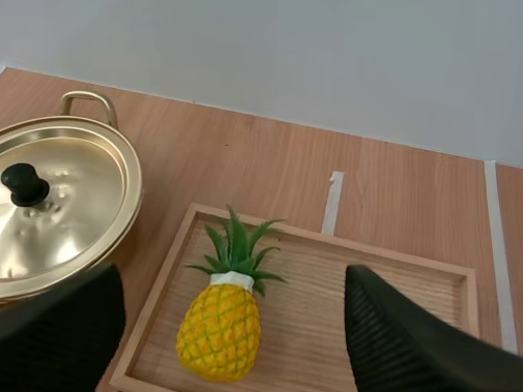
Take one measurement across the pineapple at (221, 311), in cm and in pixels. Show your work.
True size ≈ 10.7 cm
Edges: (198, 375), (250, 235)
Apparent size = √((250 − 198)² + (375 − 235)²) = 149 px
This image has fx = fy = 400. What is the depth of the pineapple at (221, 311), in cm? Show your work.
Depth = focal length × true size ÷ apparent size = 400 × 10.7 ÷ 149 = 28.7 cm
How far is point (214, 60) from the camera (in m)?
0.430
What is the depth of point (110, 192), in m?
0.323
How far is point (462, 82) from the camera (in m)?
0.380
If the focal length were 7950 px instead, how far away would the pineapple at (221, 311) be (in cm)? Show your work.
Depth = focal length × true size ÷ apparent size = 7950 × 10.7 ÷ 149 = 570.9 cm
